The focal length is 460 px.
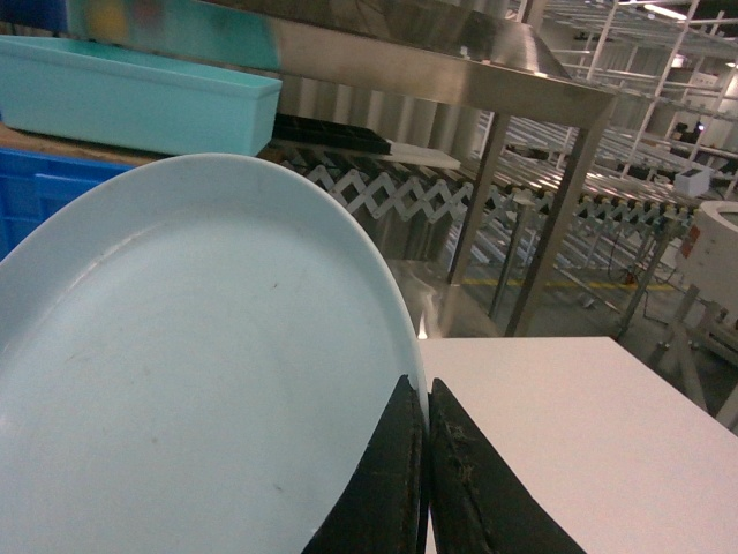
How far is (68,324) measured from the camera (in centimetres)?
16.1

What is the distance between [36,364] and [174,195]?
0.245ft

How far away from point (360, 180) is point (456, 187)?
0.38 metres

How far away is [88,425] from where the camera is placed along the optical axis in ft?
0.47

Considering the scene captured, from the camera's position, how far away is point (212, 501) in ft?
0.39

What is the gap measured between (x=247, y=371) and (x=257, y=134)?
1.884 feet

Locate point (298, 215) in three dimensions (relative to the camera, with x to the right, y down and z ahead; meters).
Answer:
(-0.023, -0.021, 0.138)

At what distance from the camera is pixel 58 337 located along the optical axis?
0.16 meters

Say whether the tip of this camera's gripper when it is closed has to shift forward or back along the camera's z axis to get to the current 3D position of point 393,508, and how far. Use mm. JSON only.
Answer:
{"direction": "back", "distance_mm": 36}

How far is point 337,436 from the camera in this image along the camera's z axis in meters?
0.11

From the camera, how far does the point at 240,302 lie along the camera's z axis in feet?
0.46

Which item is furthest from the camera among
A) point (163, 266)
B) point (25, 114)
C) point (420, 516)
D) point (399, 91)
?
point (399, 91)

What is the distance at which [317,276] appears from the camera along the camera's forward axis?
132 millimetres

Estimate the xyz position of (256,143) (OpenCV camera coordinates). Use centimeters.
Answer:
(-16.5, -20.0, 64.6)

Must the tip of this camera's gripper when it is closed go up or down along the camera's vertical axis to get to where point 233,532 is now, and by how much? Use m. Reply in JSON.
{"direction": "down", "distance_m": 0.037}

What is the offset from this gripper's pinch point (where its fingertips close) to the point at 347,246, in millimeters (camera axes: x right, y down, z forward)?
(-16, -34, 25)

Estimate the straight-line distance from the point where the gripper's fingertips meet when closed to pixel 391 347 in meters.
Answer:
0.02

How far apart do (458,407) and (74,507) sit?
117mm

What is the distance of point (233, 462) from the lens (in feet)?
0.40

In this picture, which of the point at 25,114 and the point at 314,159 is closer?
the point at 25,114

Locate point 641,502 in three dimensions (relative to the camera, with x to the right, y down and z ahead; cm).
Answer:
(28.6, 23.2, 49.2)

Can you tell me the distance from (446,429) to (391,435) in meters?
0.01

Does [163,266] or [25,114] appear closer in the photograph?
[163,266]

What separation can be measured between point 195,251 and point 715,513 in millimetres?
603

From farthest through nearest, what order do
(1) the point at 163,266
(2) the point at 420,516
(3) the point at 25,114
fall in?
(3) the point at 25,114, (1) the point at 163,266, (2) the point at 420,516

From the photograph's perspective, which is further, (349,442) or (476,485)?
(349,442)

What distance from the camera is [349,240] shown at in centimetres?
12.4
